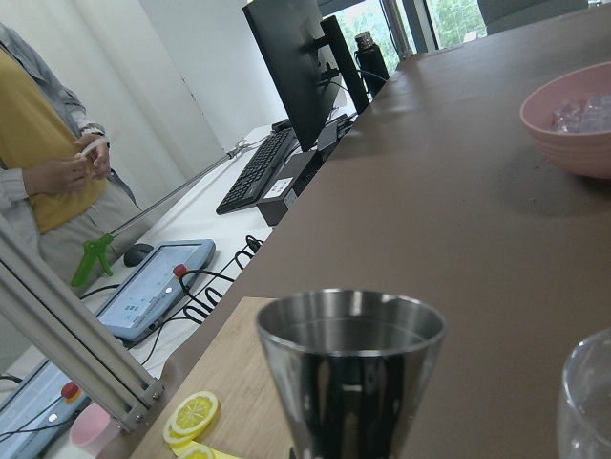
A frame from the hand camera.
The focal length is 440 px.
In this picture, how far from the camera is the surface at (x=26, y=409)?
84.0 centimetres
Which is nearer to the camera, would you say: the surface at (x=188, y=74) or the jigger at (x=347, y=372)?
the jigger at (x=347, y=372)
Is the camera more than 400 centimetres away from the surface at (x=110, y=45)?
no
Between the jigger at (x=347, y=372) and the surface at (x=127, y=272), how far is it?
115.5 centimetres
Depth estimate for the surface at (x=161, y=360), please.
79.6 centimetres
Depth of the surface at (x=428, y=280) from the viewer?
55.4 centimetres
